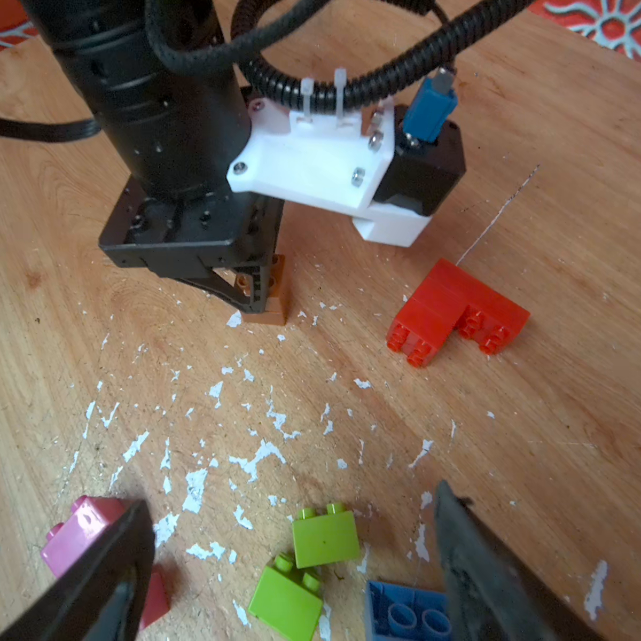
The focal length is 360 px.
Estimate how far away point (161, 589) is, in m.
0.197
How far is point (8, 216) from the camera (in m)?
0.330
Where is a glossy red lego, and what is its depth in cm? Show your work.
Location: (452, 301)
Edges: (408, 299), (494, 354)
Span in pixels = sqrt((494 - 408)^2 + (354 - 299)^2) = 102 px
Physical span: about 6.8 cm
Depth = focal length * physical span / span in pixels = 360 * 6.8 / 102 = 24.0 cm
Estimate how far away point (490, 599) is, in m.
0.071
